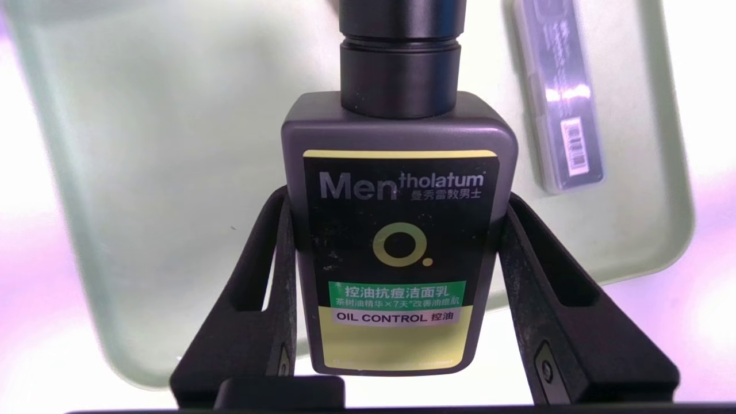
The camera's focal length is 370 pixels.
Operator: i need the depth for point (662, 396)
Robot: About 7.0 cm.
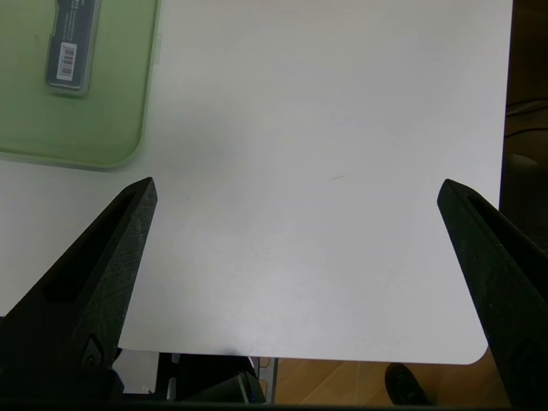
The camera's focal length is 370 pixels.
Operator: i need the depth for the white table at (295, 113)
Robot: About 39.0 cm.
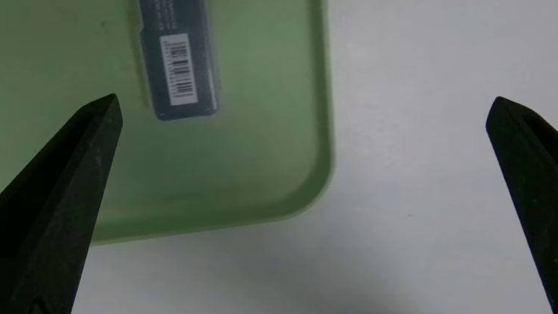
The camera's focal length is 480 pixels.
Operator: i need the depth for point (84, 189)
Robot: About 9.5 cm.
